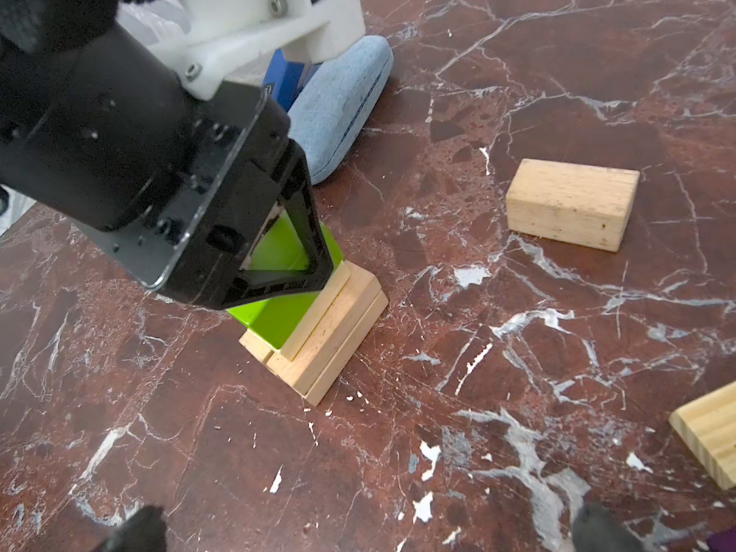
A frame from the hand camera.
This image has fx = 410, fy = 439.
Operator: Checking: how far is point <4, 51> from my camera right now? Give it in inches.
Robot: 3.8 in
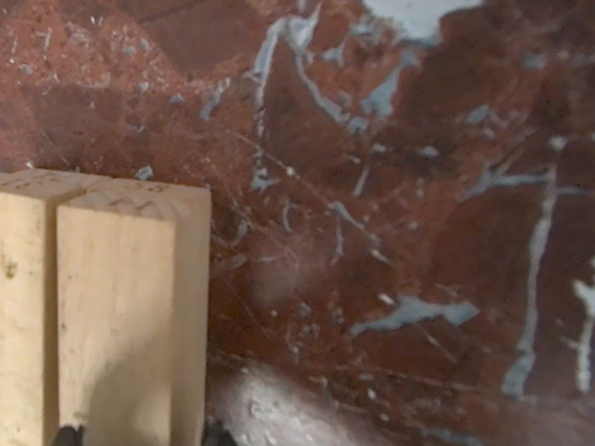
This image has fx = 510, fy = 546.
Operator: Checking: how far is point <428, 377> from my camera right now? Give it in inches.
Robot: 4.5 in
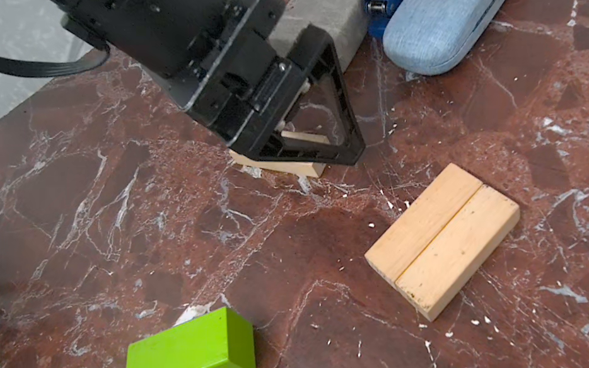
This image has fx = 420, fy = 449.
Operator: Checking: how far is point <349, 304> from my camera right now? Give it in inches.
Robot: 9.5 in
